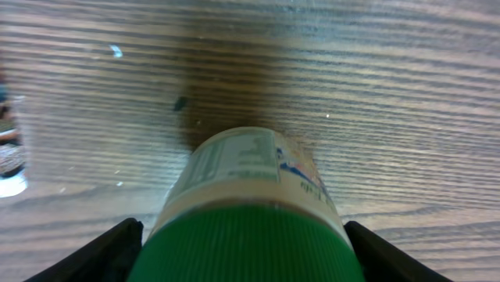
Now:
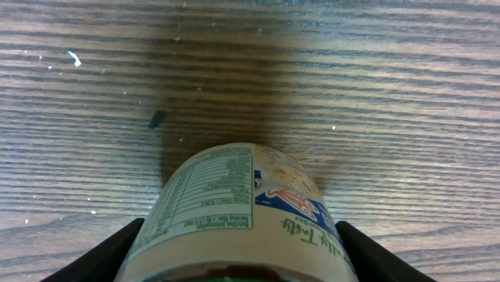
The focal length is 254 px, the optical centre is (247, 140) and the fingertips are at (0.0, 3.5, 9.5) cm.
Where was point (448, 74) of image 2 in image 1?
[423, 74]
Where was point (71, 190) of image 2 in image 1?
[102, 164]
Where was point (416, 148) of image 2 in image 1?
[397, 136]
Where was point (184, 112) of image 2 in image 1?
[203, 98]
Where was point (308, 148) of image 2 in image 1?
[305, 133]
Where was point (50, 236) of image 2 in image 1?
[81, 204]
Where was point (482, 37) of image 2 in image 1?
[449, 45]
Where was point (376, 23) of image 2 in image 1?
[364, 29]
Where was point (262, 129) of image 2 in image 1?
[267, 115]
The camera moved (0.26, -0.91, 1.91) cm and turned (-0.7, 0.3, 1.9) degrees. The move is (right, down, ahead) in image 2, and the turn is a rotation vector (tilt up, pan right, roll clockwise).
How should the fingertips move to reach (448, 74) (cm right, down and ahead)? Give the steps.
In image 1: (423, 74)
Lens distortion: small
Without the rotation = (423, 74) rotated by (0.7, -0.3, -1.9) degrees = (419, 65)
Parallax in x = 419 - 448 = -29 px
Pixels from centre = 419 - 247 = 172 px
Depth = (focal length * move right - pixels from centre * move ahead) / parallax = (254 * 0.26 - 172 * 1.91) / (-29) = (66.04 - 328.52) / (-29) = -262.48 / (-29) = 9.1 cm
Right of the camera = (x - centre x) * depth / focal length = (448 - 247) * 9.1 / 254 = 7.2 cm
Down from the camera = (y - centre y) * depth / focal length = (74 - 140) * 9.1 / 254 = -2.4 cm
From the fingertips = (right, down, depth) - fingertips = (7.2, -2.4, 9.1) - (0.0, 3.5, 9.5) = (7.2, -5.9, -0.4) cm
Between the fingers? no
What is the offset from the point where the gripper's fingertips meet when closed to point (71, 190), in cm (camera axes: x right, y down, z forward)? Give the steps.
In image 1: (102, 164)
Lens distortion: small
Without the rotation = (102, 164) rotated by (0.7, -0.3, -1.9) degrees = (101, 166)
Parallax in x = 101 - 71 = 30 px
Pixels from centre = 101 - 247 = -146 px
Depth = (focal length * move right - pixels from centre * move ahead) / parallax = (254 * 0.26 - (-146) * 1.91) / 30 = (66.04 - (-278.86)) / 30 = 344.9 / 30 = 11.5 cm
Right of the camera = (x - centre x) * depth / focal length = (71 - 247) * 11.5 / 254 = -8.0 cm
Down from the camera = (y - centre y) * depth / focal length = (190 - 140) * 11.5 / 254 = 2.3 cm
From the fingertips = (right, down, depth) - fingertips = (-8.0, 2.3, 11.5) - (0.0, 3.5, 9.5) = (-8.0, -1.2, 2.0) cm
Between the fingers? no
